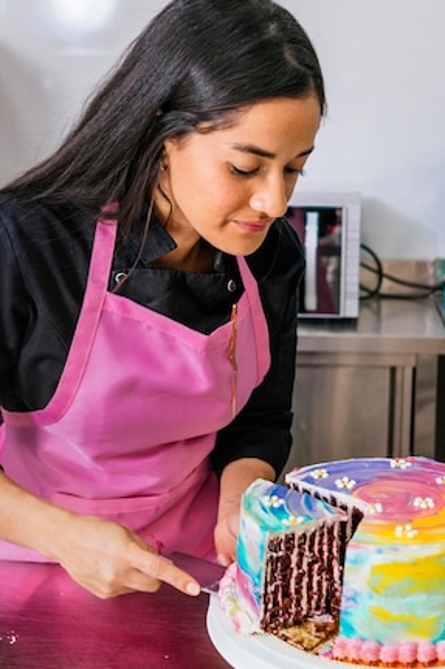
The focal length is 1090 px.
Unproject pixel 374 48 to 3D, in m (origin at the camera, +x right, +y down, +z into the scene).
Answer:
(0.39, -0.74, 2.81)

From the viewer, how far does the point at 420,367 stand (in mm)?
2527

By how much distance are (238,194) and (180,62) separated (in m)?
0.17

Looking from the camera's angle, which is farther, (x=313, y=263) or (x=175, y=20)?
(x=313, y=263)

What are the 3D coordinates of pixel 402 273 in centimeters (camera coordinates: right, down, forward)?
(49, -16, 293)

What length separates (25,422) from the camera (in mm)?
1471

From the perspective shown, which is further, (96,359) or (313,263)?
(313,263)

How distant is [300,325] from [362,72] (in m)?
0.71

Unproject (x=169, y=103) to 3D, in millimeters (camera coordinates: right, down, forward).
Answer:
(-63, -276, 1298)

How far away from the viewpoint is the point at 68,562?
3.91 feet

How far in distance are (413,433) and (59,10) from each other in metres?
1.42

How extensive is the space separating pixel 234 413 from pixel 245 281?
19cm

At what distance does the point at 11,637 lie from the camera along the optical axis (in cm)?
120

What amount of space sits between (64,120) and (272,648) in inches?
84.2

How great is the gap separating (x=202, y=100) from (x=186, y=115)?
1.2 inches

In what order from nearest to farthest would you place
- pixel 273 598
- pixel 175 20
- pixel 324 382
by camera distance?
pixel 273 598
pixel 175 20
pixel 324 382

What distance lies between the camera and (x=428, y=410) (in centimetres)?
256

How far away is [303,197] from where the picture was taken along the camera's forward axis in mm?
2620

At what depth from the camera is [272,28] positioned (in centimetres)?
129

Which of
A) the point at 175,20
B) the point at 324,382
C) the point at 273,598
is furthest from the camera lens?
the point at 324,382

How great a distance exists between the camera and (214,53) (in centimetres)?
126

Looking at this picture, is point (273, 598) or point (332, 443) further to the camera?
point (332, 443)

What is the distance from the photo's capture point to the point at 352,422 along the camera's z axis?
2.60m
